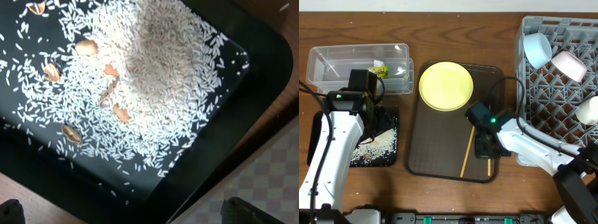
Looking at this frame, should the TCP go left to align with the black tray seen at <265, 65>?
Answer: nope
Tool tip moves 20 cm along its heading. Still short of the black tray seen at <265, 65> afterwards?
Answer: nope
